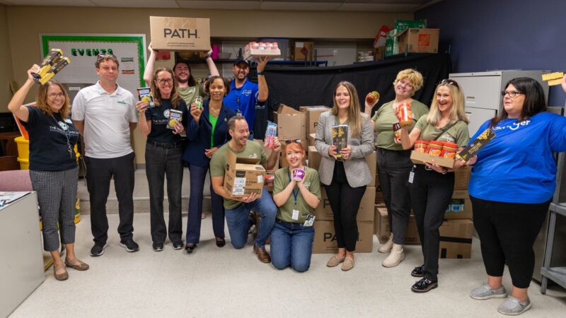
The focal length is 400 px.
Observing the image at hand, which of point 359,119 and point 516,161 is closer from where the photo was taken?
point 516,161

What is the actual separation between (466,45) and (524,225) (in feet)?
9.28

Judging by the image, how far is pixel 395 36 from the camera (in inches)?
191

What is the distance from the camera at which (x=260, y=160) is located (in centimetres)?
319

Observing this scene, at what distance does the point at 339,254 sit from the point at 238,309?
0.98 m

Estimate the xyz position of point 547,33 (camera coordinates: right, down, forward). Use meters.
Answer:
(2.19, -1.04, 3.31)

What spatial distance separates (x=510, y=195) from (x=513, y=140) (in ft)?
1.04

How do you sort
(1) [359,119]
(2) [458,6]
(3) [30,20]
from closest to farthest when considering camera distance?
(1) [359,119]
(2) [458,6]
(3) [30,20]

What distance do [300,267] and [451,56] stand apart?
11.1 feet

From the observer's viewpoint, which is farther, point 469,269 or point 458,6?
point 458,6

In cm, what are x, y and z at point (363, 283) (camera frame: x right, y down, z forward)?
(58, 89, 286)

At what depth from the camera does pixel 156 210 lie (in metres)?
3.30

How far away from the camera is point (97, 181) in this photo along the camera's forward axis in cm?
308

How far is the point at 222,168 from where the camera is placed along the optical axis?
10.0 ft

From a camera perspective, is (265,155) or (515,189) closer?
(515,189)

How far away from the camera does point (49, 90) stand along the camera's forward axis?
268 centimetres

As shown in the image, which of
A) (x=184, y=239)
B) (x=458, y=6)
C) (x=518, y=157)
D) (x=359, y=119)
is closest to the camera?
(x=518, y=157)

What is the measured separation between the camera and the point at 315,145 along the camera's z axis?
3021 mm

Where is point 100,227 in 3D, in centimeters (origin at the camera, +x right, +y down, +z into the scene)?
(-149, 56, 325)

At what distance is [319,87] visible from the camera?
4.79m

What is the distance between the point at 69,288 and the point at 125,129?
1206 mm

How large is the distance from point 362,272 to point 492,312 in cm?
89

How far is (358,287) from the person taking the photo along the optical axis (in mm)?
2795
